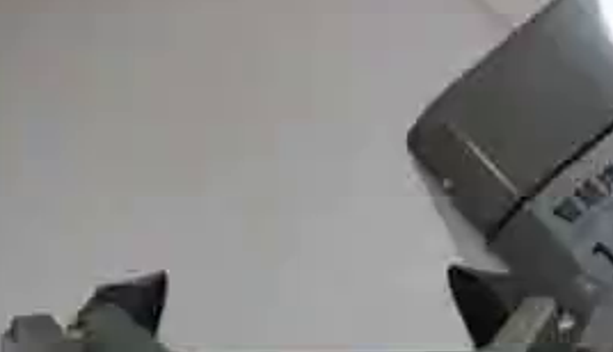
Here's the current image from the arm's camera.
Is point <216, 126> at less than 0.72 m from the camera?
no
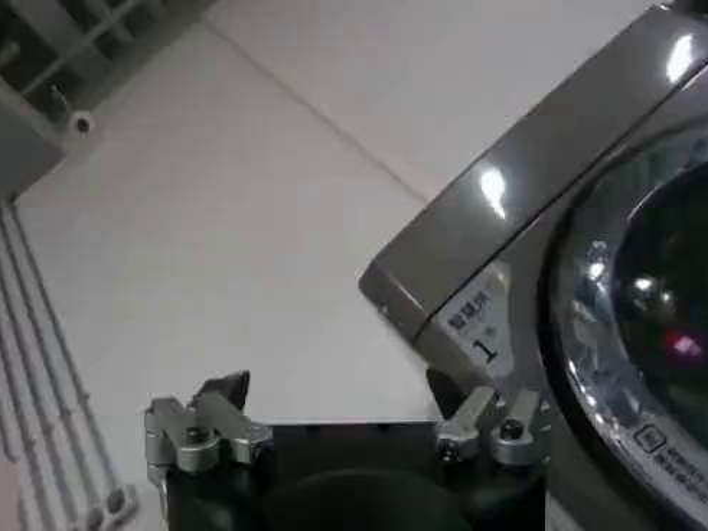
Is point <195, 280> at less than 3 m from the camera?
yes
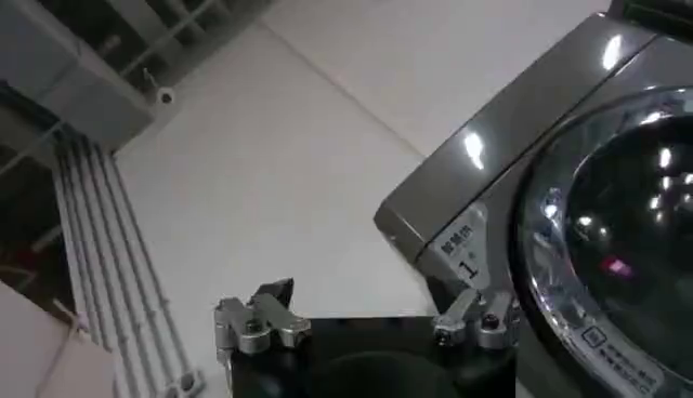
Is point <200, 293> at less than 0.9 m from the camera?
no
